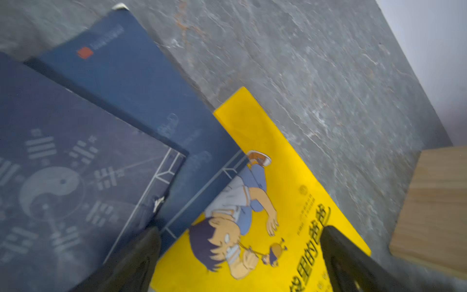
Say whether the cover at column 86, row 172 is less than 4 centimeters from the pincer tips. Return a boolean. False
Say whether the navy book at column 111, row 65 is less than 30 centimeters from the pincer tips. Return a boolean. True
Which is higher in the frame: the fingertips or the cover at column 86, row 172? The cover at column 86, row 172
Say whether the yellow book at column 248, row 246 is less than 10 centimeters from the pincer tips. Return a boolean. True
